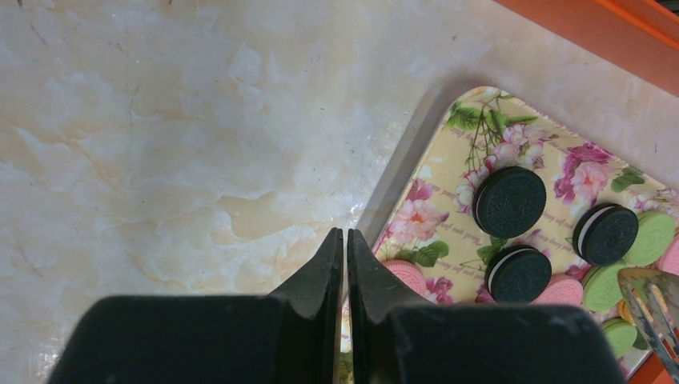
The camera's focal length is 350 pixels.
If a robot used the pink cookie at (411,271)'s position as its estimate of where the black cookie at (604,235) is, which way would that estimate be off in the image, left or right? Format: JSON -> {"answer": "left"}
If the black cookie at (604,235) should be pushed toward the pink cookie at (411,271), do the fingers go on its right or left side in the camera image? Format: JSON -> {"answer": "right"}
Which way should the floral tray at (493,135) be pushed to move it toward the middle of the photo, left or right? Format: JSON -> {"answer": "left"}
